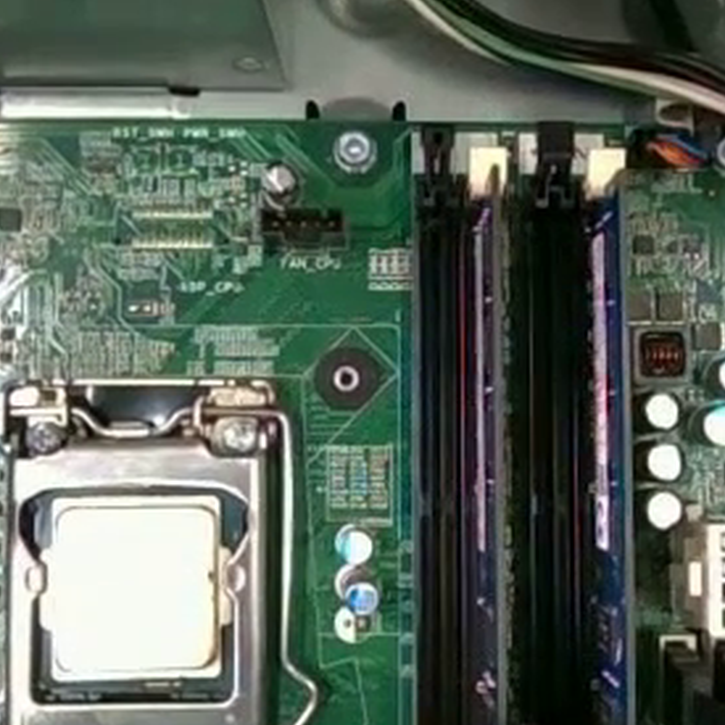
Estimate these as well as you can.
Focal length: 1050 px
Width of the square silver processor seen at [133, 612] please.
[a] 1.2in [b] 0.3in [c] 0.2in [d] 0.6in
a

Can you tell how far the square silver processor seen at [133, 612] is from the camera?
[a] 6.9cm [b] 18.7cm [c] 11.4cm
b

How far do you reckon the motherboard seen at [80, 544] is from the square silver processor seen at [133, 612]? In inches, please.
0.6in

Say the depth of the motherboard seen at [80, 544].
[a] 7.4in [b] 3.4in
a

